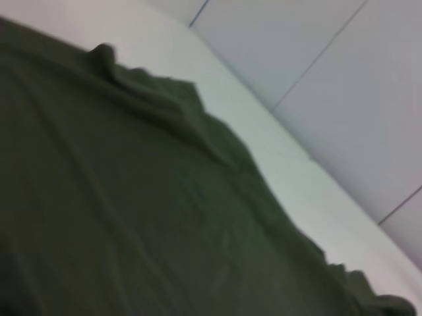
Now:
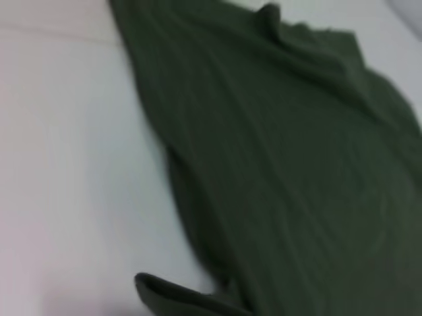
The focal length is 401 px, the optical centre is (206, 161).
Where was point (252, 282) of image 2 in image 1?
out of view
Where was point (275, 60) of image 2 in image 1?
[111, 100]
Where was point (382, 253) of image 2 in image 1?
[226, 293]
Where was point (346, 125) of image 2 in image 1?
[187, 165]
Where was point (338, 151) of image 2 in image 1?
[179, 190]
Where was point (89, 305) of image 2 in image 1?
out of view
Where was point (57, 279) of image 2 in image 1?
out of view
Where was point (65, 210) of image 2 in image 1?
out of view
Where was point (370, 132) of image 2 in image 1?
[211, 172]
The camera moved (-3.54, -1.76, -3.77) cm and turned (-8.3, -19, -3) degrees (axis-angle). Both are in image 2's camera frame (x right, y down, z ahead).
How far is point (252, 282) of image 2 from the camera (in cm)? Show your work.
In image 1: out of view, so can't triangulate
Estimated depth ≈ 27.6 cm
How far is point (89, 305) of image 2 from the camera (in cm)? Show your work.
In image 1: out of view, so can't triangulate
Estimated depth ≈ 22.4 cm
